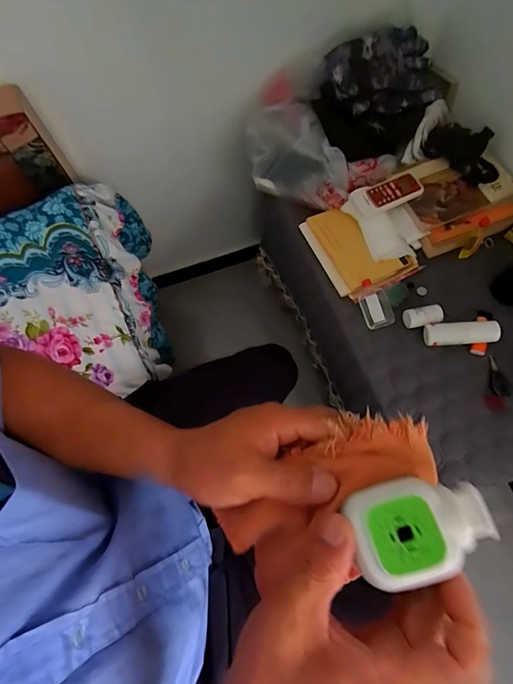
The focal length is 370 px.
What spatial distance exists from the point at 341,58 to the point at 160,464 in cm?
76.9

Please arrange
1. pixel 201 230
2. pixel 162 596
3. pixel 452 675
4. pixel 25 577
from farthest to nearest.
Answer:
pixel 201 230 > pixel 162 596 > pixel 25 577 > pixel 452 675

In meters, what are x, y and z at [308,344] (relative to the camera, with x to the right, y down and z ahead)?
(0.146, 0.007, 1.038)

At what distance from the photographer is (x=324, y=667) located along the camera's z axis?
0.603ft

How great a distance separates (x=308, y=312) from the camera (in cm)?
90.0

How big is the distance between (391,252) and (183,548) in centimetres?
59.7

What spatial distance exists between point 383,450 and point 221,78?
76.9cm

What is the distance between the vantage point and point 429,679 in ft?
0.567

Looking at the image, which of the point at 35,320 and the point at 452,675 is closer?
the point at 452,675

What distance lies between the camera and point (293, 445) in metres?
0.264

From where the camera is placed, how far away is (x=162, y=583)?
323 millimetres

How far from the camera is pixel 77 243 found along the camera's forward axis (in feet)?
2.253

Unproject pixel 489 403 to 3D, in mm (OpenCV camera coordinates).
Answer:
(390, 103, 617)

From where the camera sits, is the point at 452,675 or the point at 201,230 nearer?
the point at 452,675

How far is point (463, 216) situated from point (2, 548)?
81.8cm

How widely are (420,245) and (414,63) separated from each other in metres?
0.353

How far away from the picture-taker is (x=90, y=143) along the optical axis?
76.7cm

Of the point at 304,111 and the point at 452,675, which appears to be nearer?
the point at 452,675

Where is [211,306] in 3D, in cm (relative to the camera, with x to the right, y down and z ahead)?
(-15.9, -12.6, 131.7)

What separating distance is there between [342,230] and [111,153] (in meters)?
0.528

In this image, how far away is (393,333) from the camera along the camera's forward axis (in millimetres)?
669

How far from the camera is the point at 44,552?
8.94 inches

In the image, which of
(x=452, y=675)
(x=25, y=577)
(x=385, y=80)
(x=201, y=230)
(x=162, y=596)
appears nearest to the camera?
(x=452, y=675)
